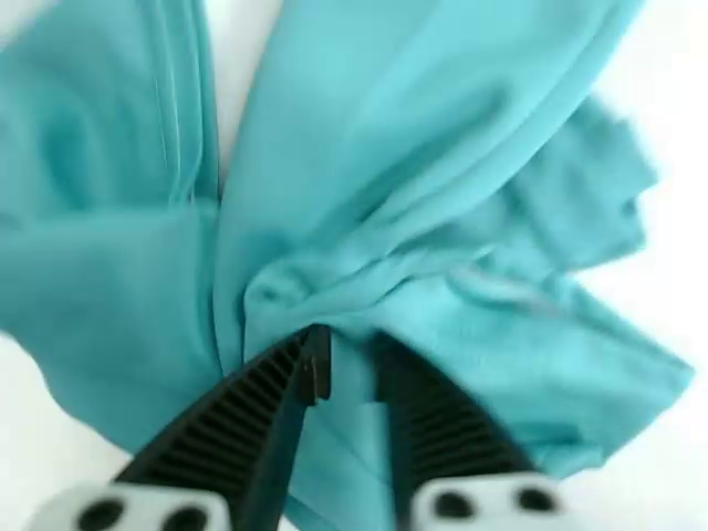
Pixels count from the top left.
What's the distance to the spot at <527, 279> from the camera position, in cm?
It's roughly 14.9 centimeters from the lens.

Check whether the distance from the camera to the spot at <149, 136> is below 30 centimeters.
yep

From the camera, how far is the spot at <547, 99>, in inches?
About 5.3 inches.

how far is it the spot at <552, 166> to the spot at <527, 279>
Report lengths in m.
Estimated: 0.033 meters.

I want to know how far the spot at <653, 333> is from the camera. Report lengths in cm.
Looks like 15.6 centimeters.

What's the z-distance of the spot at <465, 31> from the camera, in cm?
The depth is 13.2 centimeters.

